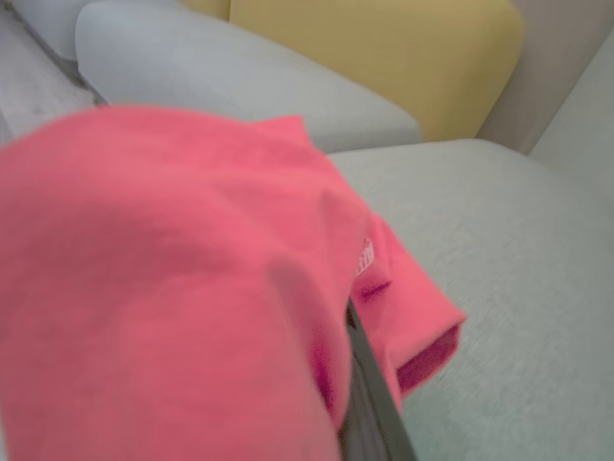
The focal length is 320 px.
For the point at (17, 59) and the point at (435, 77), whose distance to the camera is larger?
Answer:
the point at (17, 59)
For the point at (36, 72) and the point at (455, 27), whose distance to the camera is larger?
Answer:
the point at (36, 72)
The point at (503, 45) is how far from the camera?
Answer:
76.7 cm
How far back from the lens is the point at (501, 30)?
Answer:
75.5 cm
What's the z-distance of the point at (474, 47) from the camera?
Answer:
79.8 cm
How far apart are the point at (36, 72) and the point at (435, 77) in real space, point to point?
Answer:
163.4 cm
